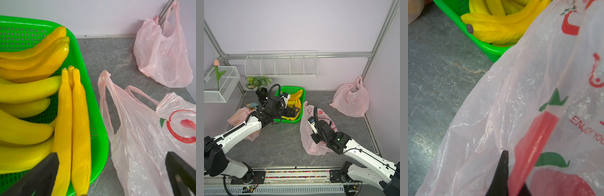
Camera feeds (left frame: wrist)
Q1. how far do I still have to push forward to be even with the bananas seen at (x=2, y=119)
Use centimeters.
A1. 8.0

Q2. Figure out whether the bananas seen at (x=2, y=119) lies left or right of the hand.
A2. left

